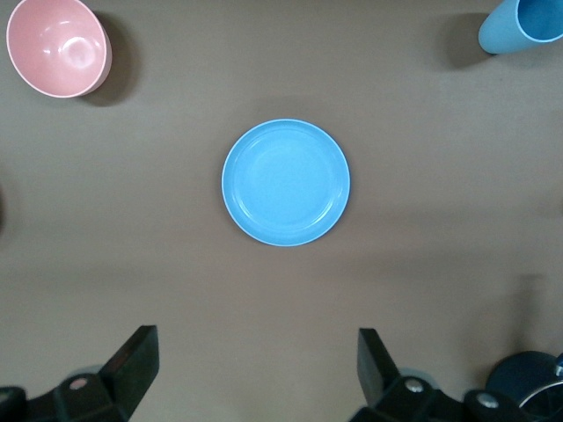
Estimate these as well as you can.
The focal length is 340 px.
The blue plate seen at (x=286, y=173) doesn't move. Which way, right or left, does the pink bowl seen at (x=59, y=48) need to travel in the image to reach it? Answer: right
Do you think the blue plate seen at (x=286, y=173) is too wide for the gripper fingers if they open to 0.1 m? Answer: yep
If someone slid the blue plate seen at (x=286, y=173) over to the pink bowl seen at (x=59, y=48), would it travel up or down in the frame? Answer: up
